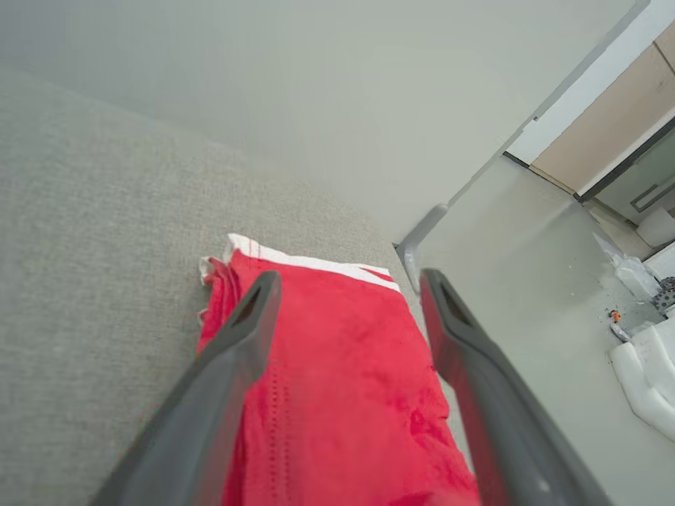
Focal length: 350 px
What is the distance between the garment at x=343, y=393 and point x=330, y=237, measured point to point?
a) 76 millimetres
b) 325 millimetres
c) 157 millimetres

c) 157 millimetres

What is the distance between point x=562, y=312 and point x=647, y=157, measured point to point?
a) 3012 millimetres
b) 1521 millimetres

a) 3012 millimetres

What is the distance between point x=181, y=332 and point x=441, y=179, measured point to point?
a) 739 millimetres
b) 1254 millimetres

a) 739 millimetres

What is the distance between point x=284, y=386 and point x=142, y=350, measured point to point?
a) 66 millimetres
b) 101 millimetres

a) 66 millimetres

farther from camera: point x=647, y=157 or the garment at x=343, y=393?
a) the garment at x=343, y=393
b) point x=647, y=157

b) point x=647, y=157

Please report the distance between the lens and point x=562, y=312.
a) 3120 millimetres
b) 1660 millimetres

b) 1660 millimetres

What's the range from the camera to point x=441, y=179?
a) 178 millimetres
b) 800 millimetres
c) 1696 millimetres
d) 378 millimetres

b) 800 millimetres

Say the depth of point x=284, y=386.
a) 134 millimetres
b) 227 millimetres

a) 134 millimetres

